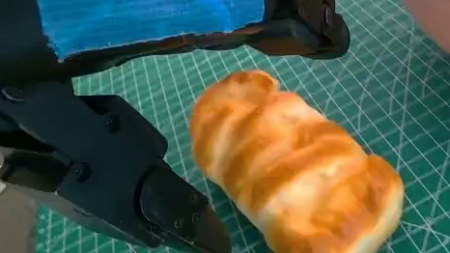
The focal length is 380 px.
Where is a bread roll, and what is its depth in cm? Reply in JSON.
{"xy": [295, 173], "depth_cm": 15.2}
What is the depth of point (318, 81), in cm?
23.6
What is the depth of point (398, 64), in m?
0.23
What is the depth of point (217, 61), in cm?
28.0
